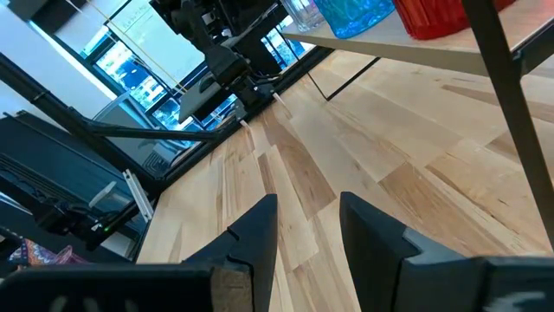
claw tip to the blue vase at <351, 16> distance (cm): 15.7
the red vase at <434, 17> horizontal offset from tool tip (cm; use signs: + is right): 6.0
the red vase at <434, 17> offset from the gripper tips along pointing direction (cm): 4.9
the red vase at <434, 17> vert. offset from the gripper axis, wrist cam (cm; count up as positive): 7.1
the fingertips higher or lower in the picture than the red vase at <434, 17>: lower
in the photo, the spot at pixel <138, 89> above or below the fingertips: above
